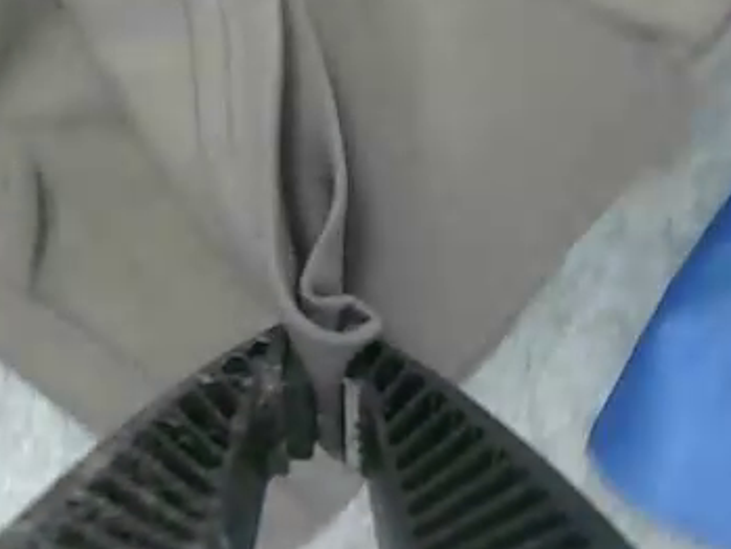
- pixel (491, 344) z-depth (cm): 22.5
- depth to pixel (187, 480) (cm): 10.2
- pixel (593, 413) camera depth (cm): 24.2
